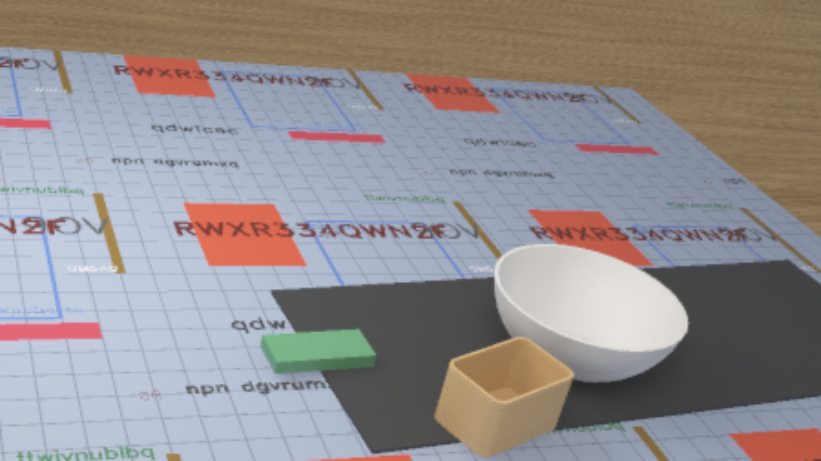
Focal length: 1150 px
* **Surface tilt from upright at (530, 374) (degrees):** 0 deg
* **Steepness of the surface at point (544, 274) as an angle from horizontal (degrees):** 64 deg
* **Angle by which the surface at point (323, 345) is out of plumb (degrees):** 90 deg
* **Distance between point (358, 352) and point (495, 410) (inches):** 5.1 in
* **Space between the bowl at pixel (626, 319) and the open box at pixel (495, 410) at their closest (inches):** 0.4 in
